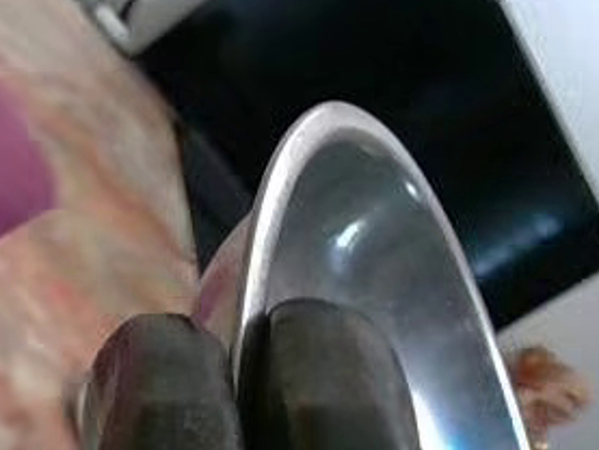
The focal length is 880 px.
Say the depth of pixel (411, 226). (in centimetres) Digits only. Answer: 22.1
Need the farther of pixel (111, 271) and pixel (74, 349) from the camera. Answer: pixel (111, 271)
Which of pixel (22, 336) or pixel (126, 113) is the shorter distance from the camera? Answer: pixel (22, 336)
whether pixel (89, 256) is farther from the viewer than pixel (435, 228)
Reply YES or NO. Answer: YES
